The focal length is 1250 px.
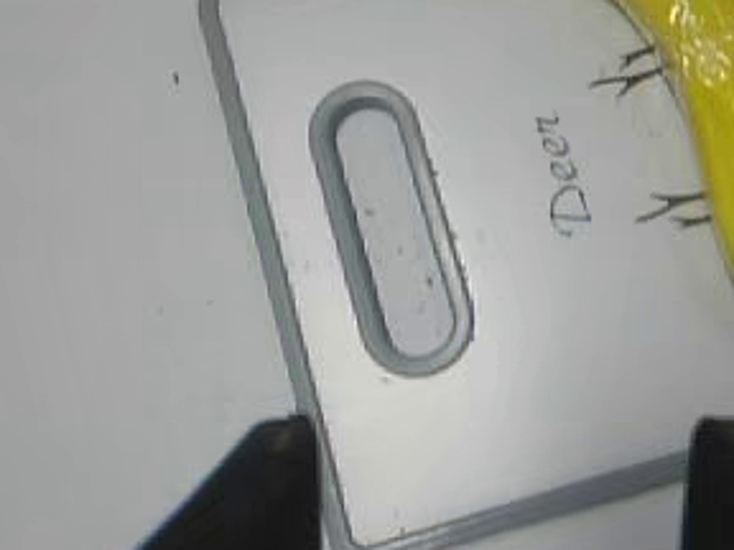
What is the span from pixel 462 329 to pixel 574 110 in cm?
8.8

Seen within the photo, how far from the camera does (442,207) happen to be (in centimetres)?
44.5

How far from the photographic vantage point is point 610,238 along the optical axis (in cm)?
43.2

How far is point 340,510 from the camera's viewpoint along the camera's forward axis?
1.418 ft

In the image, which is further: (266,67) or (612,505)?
(266,67)

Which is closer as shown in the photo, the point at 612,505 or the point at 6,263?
the point at 612,505

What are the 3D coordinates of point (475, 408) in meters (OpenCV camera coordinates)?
(0.037, 0.046, 0.432)

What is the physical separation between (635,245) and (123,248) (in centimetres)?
18.6

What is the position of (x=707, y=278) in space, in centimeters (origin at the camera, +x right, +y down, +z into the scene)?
(11.7, 0.2, 42.3)

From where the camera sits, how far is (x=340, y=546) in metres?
0.432

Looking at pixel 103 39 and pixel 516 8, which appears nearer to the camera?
pixel 516 8

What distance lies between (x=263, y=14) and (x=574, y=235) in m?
0.144

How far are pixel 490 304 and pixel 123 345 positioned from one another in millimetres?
133

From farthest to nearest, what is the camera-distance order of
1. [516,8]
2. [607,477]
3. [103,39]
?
[103,39] → [516,8] → [607,477]

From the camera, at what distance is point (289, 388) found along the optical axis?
17.70 inches

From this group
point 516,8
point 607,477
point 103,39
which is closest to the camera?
point 607,477

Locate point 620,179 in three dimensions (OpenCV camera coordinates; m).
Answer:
(0.089, -0.034, 0.434)

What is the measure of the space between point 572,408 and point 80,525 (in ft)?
0.576

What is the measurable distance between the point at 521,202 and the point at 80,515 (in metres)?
0.188

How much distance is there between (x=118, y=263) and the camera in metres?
0.467

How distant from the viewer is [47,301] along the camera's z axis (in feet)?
1.540

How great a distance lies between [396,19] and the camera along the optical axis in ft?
1.505

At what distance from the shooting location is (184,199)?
467 mm
